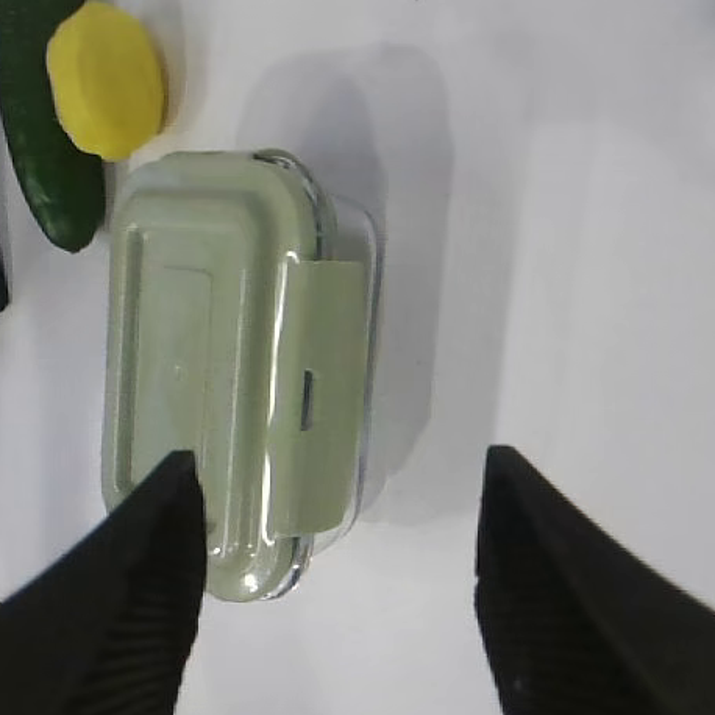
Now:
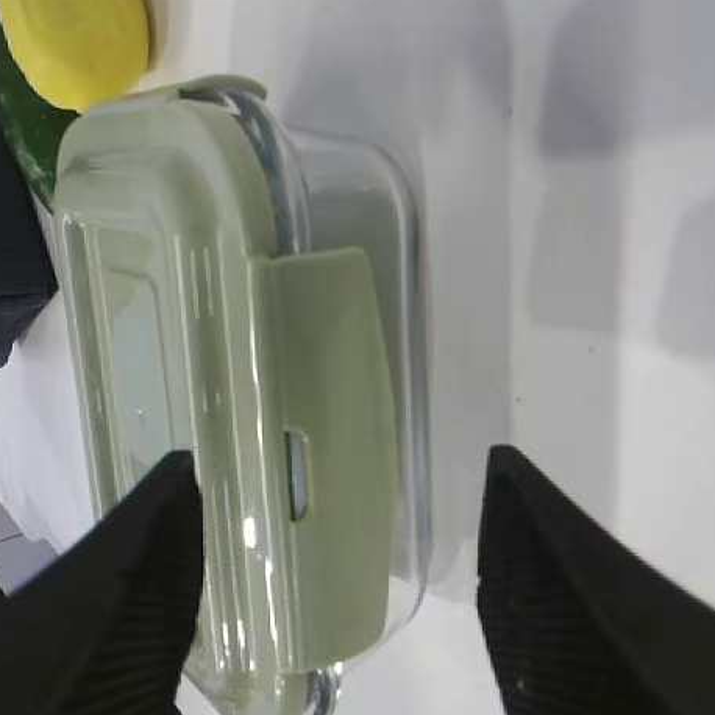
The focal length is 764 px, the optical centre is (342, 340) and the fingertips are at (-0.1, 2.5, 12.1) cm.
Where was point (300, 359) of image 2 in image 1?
[320, 327]
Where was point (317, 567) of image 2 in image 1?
[312, 463]
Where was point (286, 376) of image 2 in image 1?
[311, 336]
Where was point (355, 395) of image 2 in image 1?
[346, 356]
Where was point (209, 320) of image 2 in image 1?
[262, 299]
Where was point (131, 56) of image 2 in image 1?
[151, 122]
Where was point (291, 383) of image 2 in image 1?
[313, 340]
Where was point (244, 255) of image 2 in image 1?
[295, 257]
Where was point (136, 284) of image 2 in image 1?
[192, 276]
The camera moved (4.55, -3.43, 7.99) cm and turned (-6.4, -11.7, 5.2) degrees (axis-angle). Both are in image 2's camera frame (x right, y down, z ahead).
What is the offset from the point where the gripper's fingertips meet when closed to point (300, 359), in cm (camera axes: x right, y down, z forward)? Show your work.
Match in image 1: (320, 327)
Lens distortion: small
Without the rotation = (320, 327) rotated by (6.4, 11.7, -5.2) degrees = (473, 235)
Shift in x = 473 − 300 = 173 px
Pixels from centre = 473 − 342 = 131 px
Depth = (focal length × move right − pixels from centre × move ahead) / shift = (764 × 4.55 − 131 × 7.99) / 173 = (3476.2 − 1046.69) / 173 = 2429.51 / 173 = 14.0 cm
Right of the camera = (x − centre x) × depth / focal length = (300 − 342) × 14.0 / 764 = -0.8 cm
Down from the camera = (y − centre y) × depth / focal length = (359 − 340) × 14.0 / 764 = 0.3 cm
From the fingertips = (right, down, depth) − fingertips = (-0.8, 0.3, 14.0) − (-0.1, 2.5, 12.1) = (-0.7, -2.2, 1.9) cm
Would the fingertips close on that exact spot? no
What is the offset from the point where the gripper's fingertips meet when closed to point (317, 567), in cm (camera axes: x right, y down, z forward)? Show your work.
Match in image 1: (312, 463)
Lens distortion: small
Without the rotation = (312, 463) rotated by (6.4, 11.7, -5.2) degrees = (476, 373)
Shift in y = 373 − 567 = -194 px
Pixels from centre = 373 − 340 = 33 px
Depth = (focal length × move down − pixels from centre × move ahead) / shift = (764 × (-3.43) − 33 × 7.99) / (-194) = (-2620.52 − 263.67) / (-194) = -2884.19 / (-194) = 14.9 cm
Right of the camera = (x − centre x) × depth / focal length = (317 − 342) × 14.9 / 764 = -0.5 cm
Down from the camera = (y − centre y) × depth / focal length = (567 − 340) × 14.9 / 764 = 4.4 cm
From the fingertips = (right, down, depth) − fingertips = (-0.5, 4.4, 14.9) − (-0.1, 2.5, 12.1) = (-0.4, 1.9, 2.8) cm
Would the fingertips close on that exact spot? no
